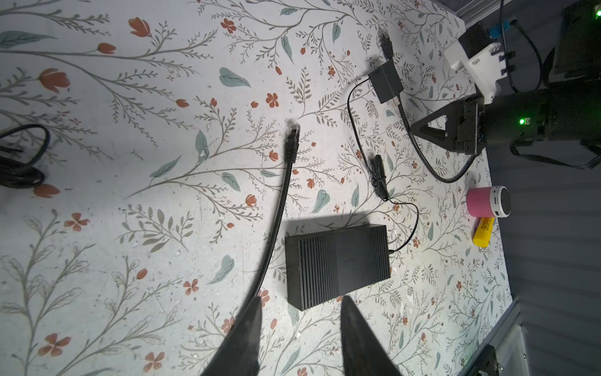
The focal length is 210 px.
Please tell me the depth of the spot at pixel 293,248 as seen from the camera.
(A) 22 cm
(B) 32 cm
A
Is the spot at pixel 203,33 in excess of 17 cm from the lens?
(A) Yes
(B) No
A
How far back from the lens is the spot at pixel 177,91?
(A) 12 cm
(B) 19 cm
B
In this picture, how far from the camera is the spot at pixel 151,232?
(A) 17 cm
(B) 29 cm
A
Is the spot at pixel 462,79 less than 100 cm from the camera?
(A) Yes
(B) No
A
